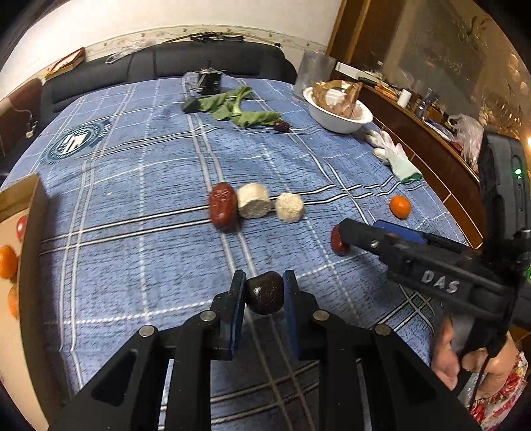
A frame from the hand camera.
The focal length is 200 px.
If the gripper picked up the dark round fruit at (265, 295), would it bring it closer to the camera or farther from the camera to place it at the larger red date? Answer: Farther.
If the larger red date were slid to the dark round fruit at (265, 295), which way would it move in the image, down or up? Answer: Down.
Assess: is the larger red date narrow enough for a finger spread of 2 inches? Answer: Yes.
